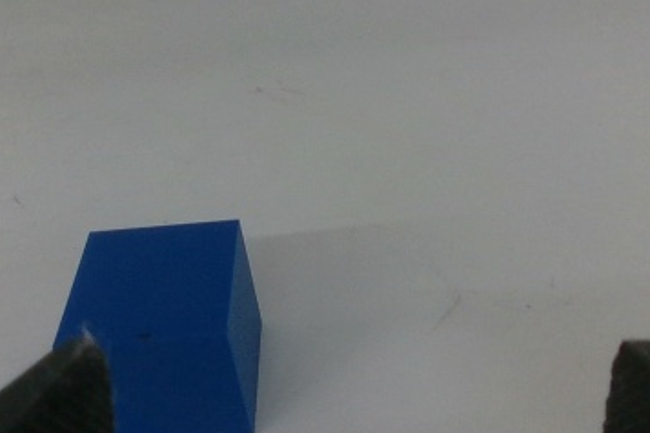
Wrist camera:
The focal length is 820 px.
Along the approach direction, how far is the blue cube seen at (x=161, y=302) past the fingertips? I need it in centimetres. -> 12.0 centimetres or so.
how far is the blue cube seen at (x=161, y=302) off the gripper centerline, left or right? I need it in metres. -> Around 0.054 metres to the left.
